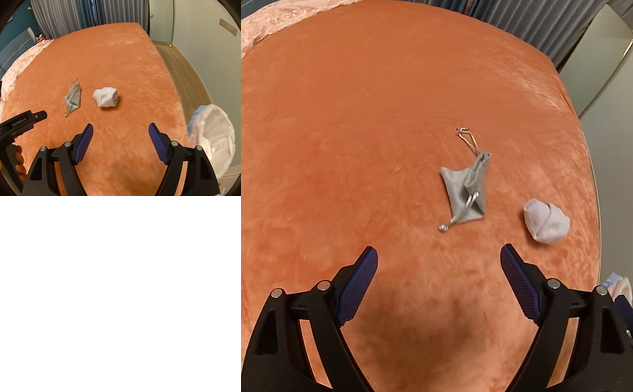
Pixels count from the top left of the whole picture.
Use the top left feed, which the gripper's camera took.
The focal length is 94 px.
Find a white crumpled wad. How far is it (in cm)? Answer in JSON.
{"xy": [106, 96], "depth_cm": 23.8}
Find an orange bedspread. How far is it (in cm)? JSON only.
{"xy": [120, 60], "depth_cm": 39.5}
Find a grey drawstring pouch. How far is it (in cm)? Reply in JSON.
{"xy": [73, 99], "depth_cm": 27.7}
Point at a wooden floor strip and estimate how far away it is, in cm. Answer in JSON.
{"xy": [180, 67], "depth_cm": 108.5}
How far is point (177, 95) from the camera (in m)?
0.284
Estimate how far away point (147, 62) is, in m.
0.373
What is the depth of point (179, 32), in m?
1.063
